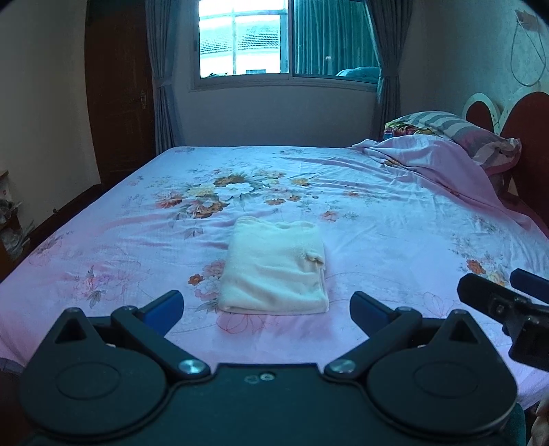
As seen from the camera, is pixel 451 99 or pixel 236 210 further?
pixel 451 99

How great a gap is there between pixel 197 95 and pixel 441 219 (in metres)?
2.08

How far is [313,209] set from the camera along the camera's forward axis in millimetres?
734

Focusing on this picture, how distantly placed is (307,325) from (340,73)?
2368mm

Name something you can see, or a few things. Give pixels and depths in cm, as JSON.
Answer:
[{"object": "cloth", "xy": [274, 269], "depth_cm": 46.7}, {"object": "bed", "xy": [394, 219], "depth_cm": 67.1}]

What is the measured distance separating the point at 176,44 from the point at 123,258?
211.2cm

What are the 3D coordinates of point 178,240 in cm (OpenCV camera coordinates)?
(-22.3, 2.0, 61.4)

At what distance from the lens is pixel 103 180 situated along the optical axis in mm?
2426

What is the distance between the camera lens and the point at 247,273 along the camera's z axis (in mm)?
449

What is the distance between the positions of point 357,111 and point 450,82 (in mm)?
881

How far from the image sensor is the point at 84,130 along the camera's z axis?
2087mm

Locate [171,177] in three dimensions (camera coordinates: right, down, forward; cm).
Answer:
(-41.6, -23.8, 102.7)

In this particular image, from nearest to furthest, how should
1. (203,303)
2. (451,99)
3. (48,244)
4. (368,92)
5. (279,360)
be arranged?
(279,360), (203,303), (48,244), (451,99), (368,92)

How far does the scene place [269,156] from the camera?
4.074 feet

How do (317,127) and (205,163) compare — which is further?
(317,127)

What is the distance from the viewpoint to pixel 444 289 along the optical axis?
0.43m

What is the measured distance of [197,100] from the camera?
196.7cm

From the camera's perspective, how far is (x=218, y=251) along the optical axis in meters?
0.57
